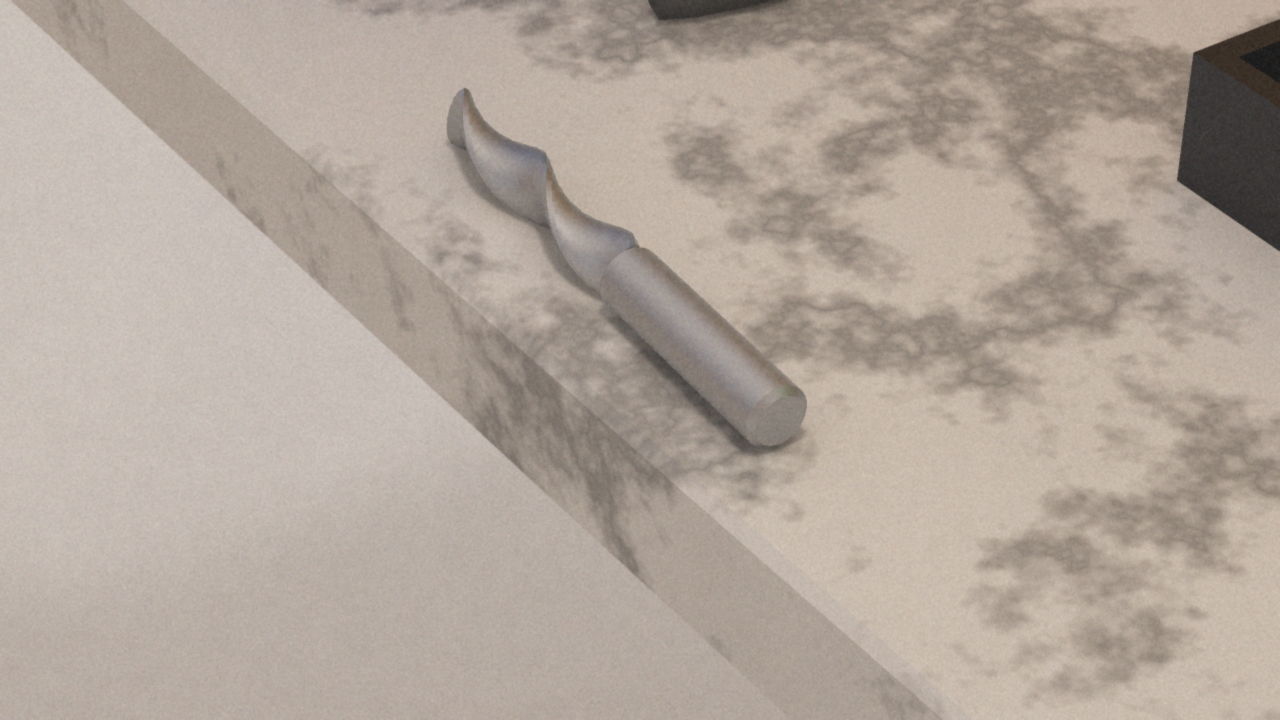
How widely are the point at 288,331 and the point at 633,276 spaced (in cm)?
116.7

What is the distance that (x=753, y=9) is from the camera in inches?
23.43

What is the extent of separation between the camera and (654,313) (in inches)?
19.79

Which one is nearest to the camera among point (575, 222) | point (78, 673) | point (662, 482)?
point (662, 482)

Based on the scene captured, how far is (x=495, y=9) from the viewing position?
59.5cm

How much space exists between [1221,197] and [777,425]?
102mm

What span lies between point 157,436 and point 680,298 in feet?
3.663

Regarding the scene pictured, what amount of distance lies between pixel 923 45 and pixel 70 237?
3.931ft

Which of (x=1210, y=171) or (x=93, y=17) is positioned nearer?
(x=1210, y=171)

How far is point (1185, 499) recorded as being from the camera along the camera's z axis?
18.94 inches

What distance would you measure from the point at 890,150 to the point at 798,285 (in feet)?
0.145

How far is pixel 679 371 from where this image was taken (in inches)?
19.65

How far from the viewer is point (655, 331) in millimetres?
502

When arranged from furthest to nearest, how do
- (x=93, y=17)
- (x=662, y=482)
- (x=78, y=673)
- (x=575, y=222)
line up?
1. (x=78, y=673)
2. (x=93, y=17)
3. (x=575, y=222)
4. (x=662, y=482)

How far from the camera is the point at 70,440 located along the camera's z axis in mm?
1587

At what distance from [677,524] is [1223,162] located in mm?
119

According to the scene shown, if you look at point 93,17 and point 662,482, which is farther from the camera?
point 93,17

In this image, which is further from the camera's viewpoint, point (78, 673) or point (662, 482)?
point (78, 673)

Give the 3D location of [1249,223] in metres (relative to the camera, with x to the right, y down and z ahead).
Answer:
(0.103, -0.023, 0.537)

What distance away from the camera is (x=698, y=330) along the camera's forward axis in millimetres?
496

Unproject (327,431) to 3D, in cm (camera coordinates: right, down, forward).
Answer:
(-15.6, 3.6, 159.4)

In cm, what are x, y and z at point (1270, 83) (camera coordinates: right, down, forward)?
(10.4, -4.6, 52.7)

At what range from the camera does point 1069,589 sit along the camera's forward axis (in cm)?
46.5
